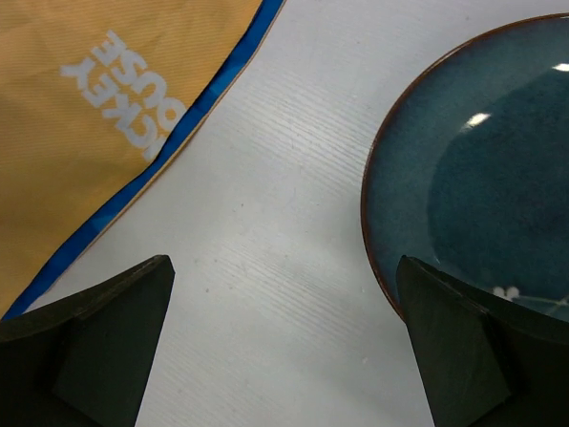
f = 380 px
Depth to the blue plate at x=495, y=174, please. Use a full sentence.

From where the picture was taken, the blue plate at x=495, y=174 is about 0.233 m away.

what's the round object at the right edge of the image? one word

plate

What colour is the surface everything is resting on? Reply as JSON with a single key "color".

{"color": "white"}

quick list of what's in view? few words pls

plate, orange fabric item with blue edge, black gripper fingers

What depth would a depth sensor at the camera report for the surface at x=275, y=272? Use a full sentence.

In this image, the depth of the surface at x=275, y=272 is roughly 0.278 m.

